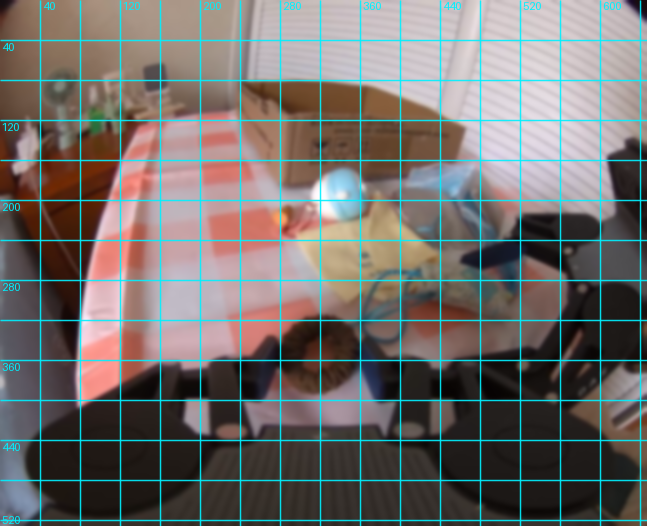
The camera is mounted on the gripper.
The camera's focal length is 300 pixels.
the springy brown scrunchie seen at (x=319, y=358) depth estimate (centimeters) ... 16
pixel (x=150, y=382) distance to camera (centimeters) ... 8
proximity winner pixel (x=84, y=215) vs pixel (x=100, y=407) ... pixel (x=100, y=407)
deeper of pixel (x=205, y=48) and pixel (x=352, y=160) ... pixel (x=205, y=48)
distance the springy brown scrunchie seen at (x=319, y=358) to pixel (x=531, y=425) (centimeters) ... 12
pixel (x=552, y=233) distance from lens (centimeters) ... 18
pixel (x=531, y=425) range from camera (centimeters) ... 5
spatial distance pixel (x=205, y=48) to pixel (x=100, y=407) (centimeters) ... 112
